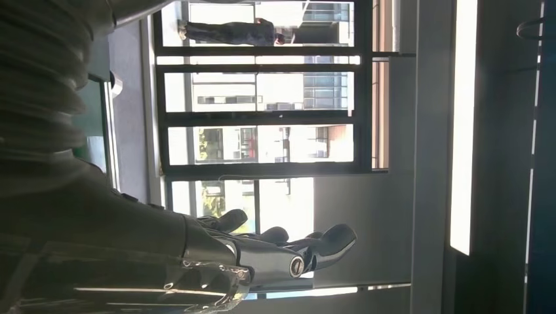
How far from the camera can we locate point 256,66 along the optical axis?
251.2cm

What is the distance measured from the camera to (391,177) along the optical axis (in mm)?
2503

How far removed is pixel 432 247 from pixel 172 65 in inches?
108.50

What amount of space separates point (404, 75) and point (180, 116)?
2.026 meters

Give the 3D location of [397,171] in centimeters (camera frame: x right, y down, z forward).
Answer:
(106.4, 9.7, 249.8)

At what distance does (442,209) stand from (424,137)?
0.639 meters

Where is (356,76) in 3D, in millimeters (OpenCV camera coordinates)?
(711, -755, 2525)

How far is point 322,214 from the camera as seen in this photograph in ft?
8.353

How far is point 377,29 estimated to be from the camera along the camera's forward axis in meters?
2.537

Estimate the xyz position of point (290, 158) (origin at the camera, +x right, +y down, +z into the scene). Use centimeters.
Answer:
(12.6, -2.0, 258.3)

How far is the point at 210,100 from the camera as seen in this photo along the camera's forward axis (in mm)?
2557

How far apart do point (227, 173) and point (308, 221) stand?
34.19 inches

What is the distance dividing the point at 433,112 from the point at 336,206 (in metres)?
1.170

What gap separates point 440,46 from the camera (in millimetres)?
2409

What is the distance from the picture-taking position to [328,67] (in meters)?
2.536

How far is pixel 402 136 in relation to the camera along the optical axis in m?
2.495

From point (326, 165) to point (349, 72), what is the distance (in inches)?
34.25

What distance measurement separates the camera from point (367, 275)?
249.9 cm
